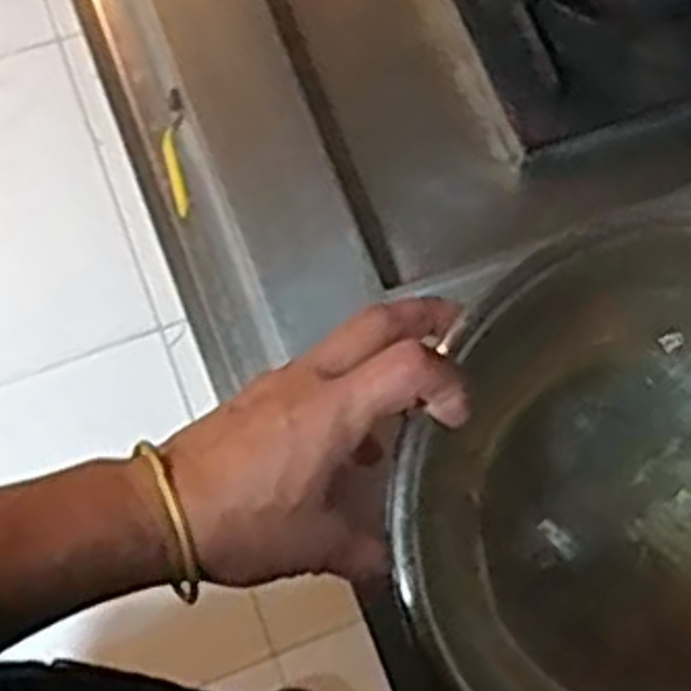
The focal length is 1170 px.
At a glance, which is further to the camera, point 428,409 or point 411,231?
point 411,231

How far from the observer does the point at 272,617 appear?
1.309 meters

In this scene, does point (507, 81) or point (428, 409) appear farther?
point (507, 81)

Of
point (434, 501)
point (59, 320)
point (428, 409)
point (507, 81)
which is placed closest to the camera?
point (428, 409)

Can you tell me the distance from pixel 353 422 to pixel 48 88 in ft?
3.613

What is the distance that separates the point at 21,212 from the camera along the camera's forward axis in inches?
56.15

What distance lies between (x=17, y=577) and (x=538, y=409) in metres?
0.280

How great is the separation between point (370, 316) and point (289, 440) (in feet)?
0.233

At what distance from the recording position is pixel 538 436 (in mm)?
607

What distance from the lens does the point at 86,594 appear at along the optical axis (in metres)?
0.458

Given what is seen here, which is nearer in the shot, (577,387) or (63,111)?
(577,387)

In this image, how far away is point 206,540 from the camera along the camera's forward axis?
469 millimetres

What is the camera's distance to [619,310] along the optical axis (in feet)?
1.947

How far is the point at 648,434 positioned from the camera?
0.600 metres

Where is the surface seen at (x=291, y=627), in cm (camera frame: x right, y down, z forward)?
(-5.7, 30.9, 130.9)

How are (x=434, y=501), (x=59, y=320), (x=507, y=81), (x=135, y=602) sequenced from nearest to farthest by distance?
(x=434, y=501)
(x=507, y=81)
(x=135, y=602)
(x=59, y=320)

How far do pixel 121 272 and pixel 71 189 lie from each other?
121 millimetres

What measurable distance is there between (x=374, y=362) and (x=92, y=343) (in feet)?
3.127

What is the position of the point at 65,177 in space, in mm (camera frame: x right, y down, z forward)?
(-330, -200, 1428)

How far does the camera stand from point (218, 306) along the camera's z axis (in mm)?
870

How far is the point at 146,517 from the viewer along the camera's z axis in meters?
0.454

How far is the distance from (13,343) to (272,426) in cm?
98.4

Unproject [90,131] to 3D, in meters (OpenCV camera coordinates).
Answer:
(-0.304, -0.257, 1.439)
